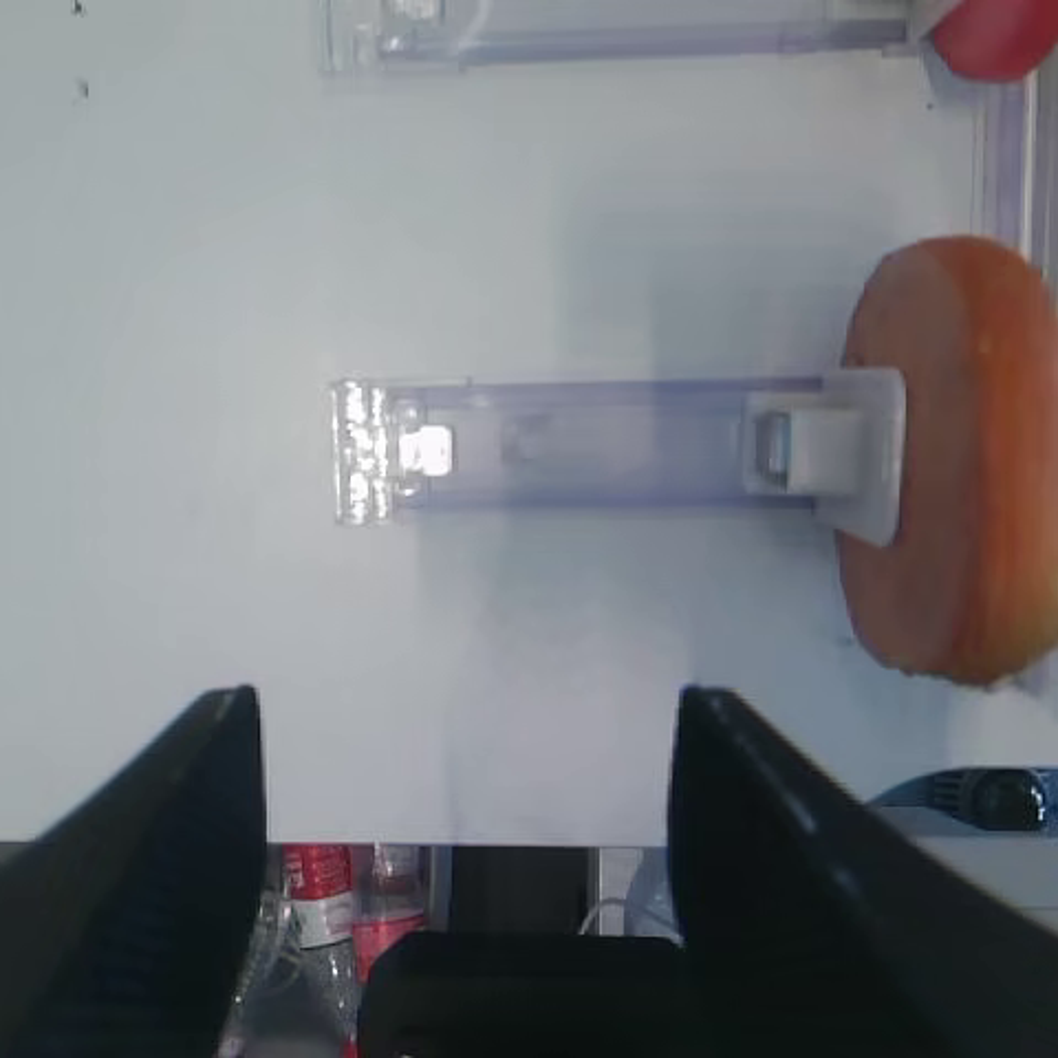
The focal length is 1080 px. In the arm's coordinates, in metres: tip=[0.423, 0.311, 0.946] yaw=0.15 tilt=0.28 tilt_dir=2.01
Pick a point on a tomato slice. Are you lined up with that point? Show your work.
Tomato slice: pixel (990, 38)
Spot straight below the gripper: (512, 518)
Offset right in the picture: about 0.099 m
Offset up in the picture: about 0.106 m
Picture right, in the arm's axes = (cos(yaw), sin(yaw)) = (cos(0.15), sin(0.15)) = (0.989, 0.149)
Picture up, in the arm's axes = (-sin(yaw), cos(yaw)) = (-0.149, 0.989)
Move = offset right * picture right + offset up * picture up = 0.099 * (0.989, 0.149) + 0.106 * (-0.149, 0.989) = (0.082, 0.120) m
New position = tip + move = (0.423, 0.311) + (0.082, 0.120) = (0.505, 0.431) m
Length of the move = sqrt(0.082^2 + 0.120^2) = 0.145 m
Lined up (within 0.02 m)? 0.145 >= 0.02, so no
